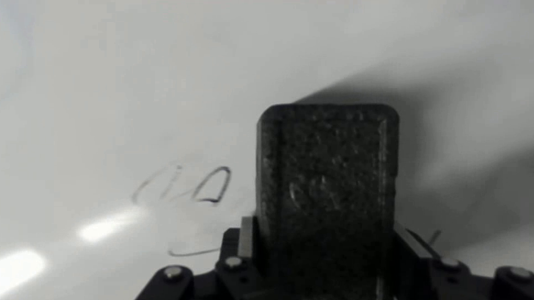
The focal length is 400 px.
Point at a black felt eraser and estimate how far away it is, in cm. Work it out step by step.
Location: (326, 143)
Edge pixels: (256, 212), (393, 215)
Apparent size = √((393 - 256)² + (215 - 212)²) = 137 px
Real size ≈ 4.9 cm
Distance from the camera = focal length · real size / apparent size = 400 · 4.9 / 137 = 14.3 cm
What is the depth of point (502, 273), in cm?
12.1
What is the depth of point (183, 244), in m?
0.177
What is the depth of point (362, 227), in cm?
14.3
